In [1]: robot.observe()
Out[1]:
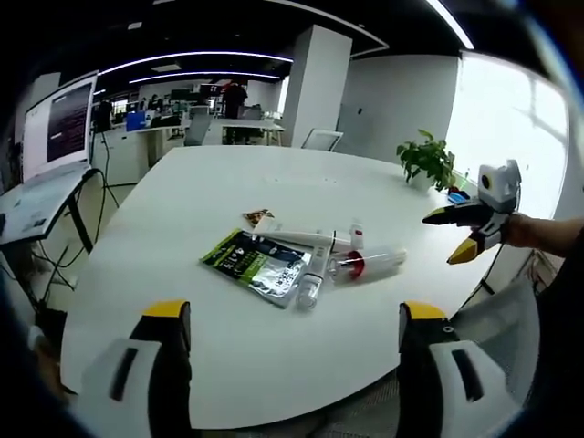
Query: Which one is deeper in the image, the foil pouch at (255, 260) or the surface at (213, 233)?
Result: The surface at (213, 233)
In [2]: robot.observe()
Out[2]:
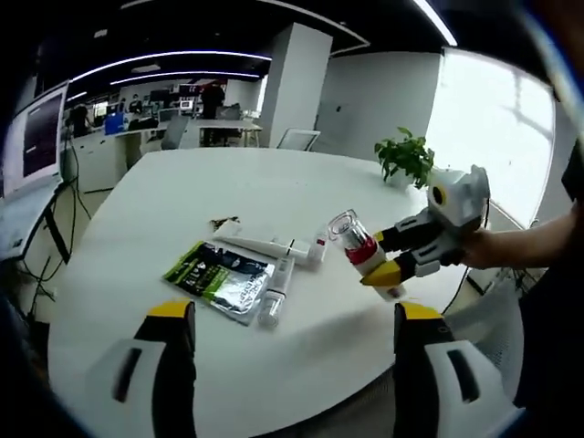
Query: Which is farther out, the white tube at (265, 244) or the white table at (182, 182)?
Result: The white table
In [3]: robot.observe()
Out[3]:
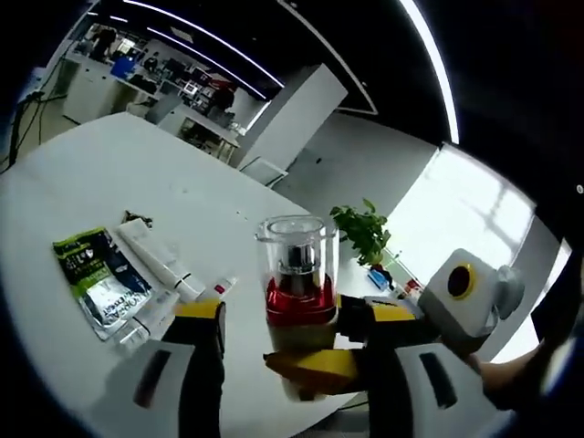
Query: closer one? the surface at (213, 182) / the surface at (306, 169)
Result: The surface at (213, 182)
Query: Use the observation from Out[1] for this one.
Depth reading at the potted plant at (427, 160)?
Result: 80.9 centimetres
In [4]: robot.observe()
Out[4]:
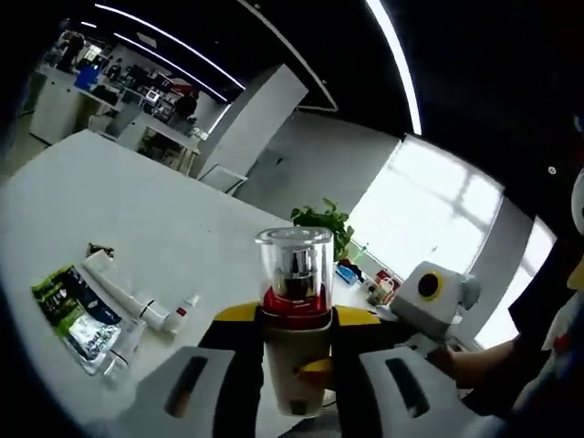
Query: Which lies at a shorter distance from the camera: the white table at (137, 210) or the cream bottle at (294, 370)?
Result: The cream bottle
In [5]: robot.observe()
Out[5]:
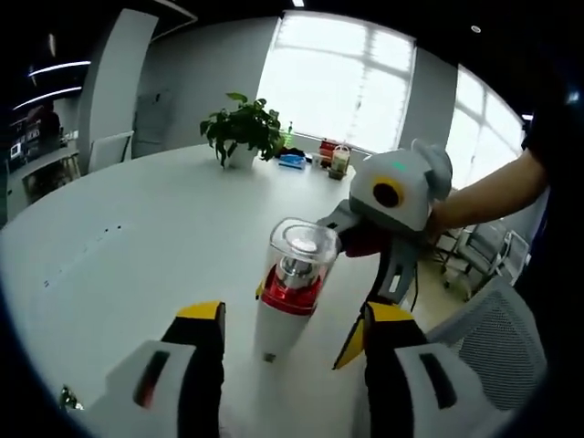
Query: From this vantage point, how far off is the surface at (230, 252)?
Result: 32.7 centimetres
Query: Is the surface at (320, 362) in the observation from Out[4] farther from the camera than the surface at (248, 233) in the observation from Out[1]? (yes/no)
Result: No
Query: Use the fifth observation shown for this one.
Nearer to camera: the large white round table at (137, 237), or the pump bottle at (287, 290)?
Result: The pump bottle
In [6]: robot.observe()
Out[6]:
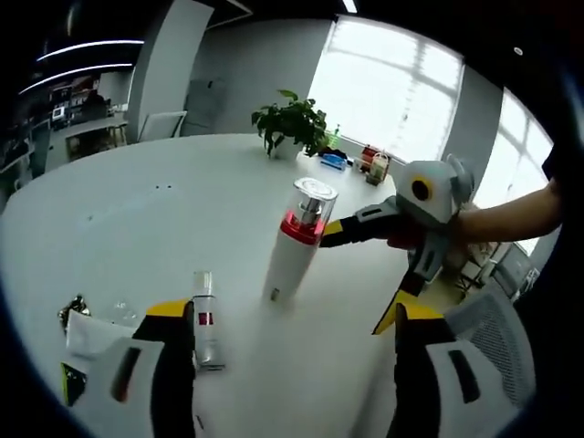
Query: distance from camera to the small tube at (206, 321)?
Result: 16.3 centimetres
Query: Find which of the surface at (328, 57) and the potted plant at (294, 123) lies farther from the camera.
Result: The surface at (328, 57)
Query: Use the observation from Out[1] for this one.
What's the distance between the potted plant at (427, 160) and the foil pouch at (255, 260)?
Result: 98.5 centimetres
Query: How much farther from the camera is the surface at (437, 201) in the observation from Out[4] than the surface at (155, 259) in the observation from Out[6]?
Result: 175.7 centimetres
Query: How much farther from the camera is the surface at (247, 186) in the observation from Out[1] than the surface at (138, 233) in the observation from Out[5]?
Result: 27.3 centimetres
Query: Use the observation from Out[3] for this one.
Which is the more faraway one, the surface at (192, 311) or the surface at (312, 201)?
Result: The surface at (312, 201)
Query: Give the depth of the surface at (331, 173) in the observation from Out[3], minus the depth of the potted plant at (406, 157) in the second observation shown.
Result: 240.5 centimetres
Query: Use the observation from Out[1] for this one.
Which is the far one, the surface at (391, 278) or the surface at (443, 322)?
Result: The surface at (391, 278)
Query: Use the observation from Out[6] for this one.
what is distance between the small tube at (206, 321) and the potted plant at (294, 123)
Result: 79.9 centimetres
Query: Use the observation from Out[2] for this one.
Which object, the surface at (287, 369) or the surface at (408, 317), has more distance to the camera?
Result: The surface at (287, 369)
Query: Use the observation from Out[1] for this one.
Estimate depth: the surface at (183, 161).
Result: 71.1 centimetres
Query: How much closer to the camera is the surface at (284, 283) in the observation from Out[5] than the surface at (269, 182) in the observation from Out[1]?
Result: 50.1 centimetres
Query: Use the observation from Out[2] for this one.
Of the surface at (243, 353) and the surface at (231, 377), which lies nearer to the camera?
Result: The surface at (231, 377)
